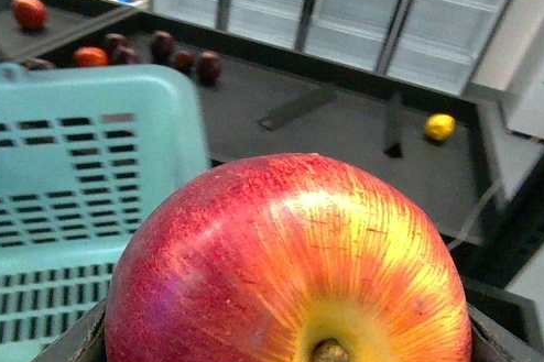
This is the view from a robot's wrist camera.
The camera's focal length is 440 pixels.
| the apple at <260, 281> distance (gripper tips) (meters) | 0.034 |
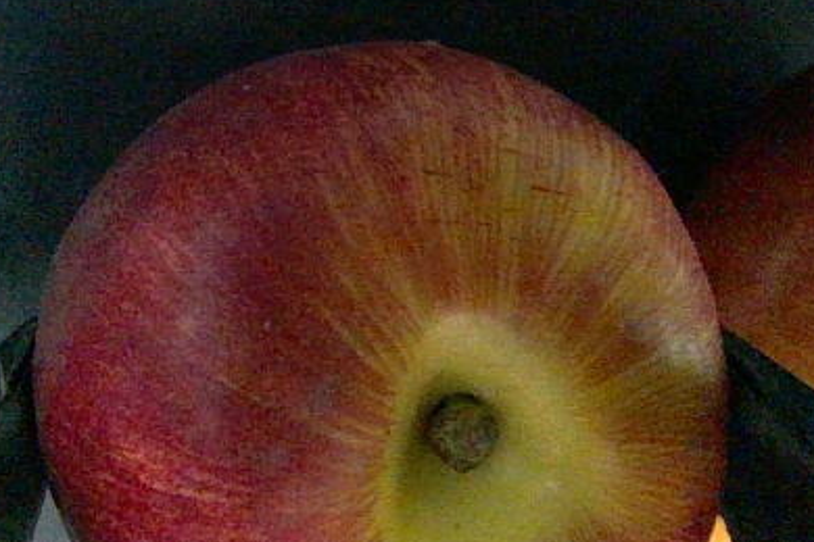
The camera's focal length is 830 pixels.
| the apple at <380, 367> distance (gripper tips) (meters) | 0.027 |
